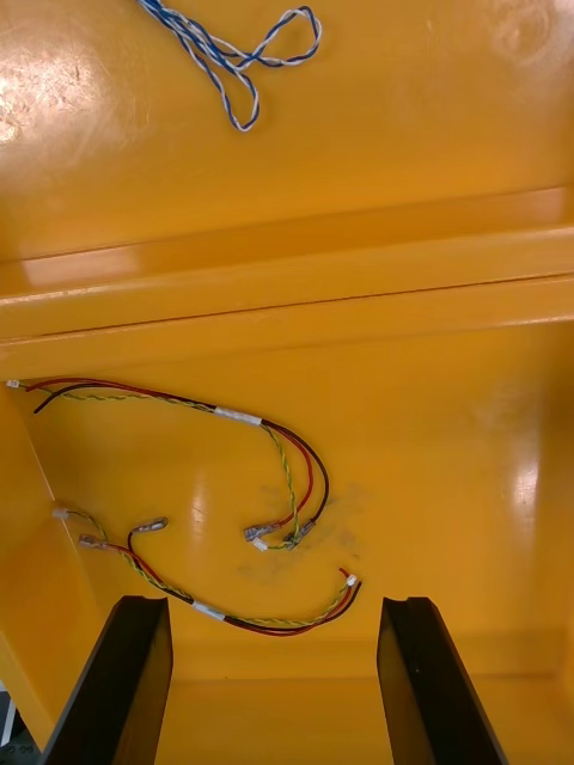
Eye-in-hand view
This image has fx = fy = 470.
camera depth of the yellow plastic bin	0.145 metres
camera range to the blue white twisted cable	0.172 metres
